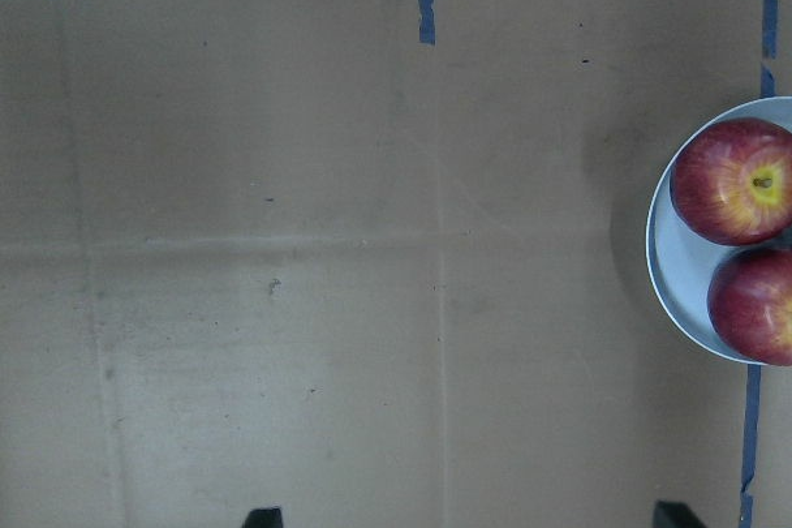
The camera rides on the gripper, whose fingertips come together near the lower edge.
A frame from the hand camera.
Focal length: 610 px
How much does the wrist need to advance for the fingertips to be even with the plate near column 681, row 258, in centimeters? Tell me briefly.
26.8 cm in the pointing direction.

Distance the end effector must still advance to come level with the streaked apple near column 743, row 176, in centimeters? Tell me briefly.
20.6 cm forward.

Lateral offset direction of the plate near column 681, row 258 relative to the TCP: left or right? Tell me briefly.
Confirmed: right.

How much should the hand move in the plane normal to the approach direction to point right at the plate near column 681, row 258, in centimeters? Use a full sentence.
It's 16.7 cm to the right and 6.1 cm up in the gripper's frame.

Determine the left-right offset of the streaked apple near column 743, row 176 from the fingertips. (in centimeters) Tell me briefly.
Close to 17.5 cm to the right.

